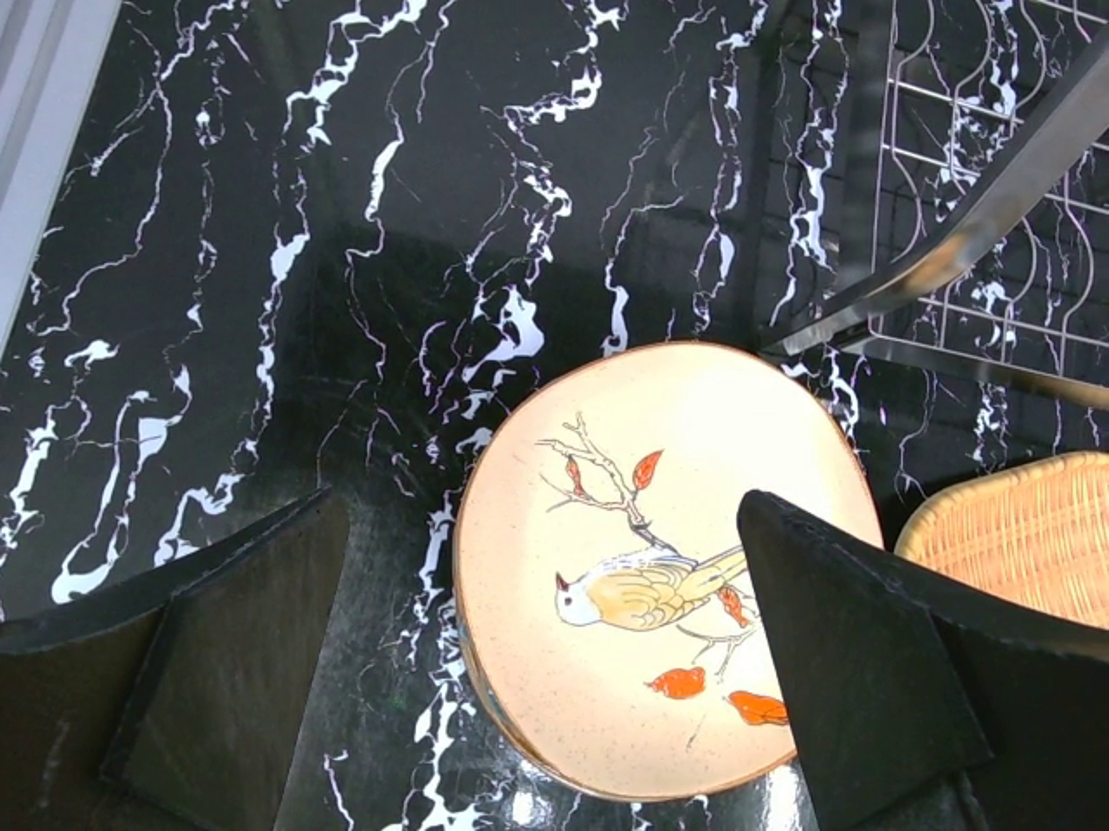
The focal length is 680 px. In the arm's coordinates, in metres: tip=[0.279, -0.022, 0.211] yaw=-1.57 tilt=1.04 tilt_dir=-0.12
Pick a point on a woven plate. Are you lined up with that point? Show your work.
Woven plate: at (1023, 535)
Going straight down, the gripper lands at: (487, 519)
Offset right in the picture ~ 0.316 m
Offset up in the picture ~ -0.006 m
Picture right, in the arm's axes = (cos(yaw), sin(yaw)) = (cos(-1.57), sin(-1.57)) = (0.001, -1.000)
Picture up, in the arm's axes = (-sin(yaw), cos(yaw)) = (1.000, 0.001)
Move = offset right * picture right + offset up * picture up = 0.316 * (0.001, -1.000) + (-0.006) * (1.000, 0.001) = (-0.006, -0.316) m
Goal = tip + move = (0.279, -0.022) + (-0.006, -0.316) = (0.273, -0.338) m
Length of the move = sqrt((-0.006)**2 + (-0.316)**2) = 0.316 m
Lined up (within 0.02 m)? 0.316 >= 0.02, so no
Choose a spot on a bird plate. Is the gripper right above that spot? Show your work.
Bird plate: at (617, 653)
Going straight down, the gripper lands at: (487, 519)
Offset right in the picture ~ 0.062 m
Offset up in the picture ~ -0.060 m
Picture right, in the arm's axes = (cos(yaw), sin(yaw)) = (cos(-1.57), sin(-1.57)) = (0.001, -1.000)
Picture up, in the arm's axes = (-sin(yaw), cos(yaw)) = (1.000, 0.001)
Move = offset right * picture right + offset up * picture up = 0.062 * (0.001, -1.000) + (-0.060) * (1.000, 0.001) = (-0.060, -0.062) m
Goal = tip + move = (0.279, -0.022) + (-0.060, -0.062) = (0.219, -0.084) m
Length of the move = sqrt((-0.060)**2 + (-0.062)**2) = 0.086 m
Lined up (within 0.02 m)? 0.086 >= 0.02, so no
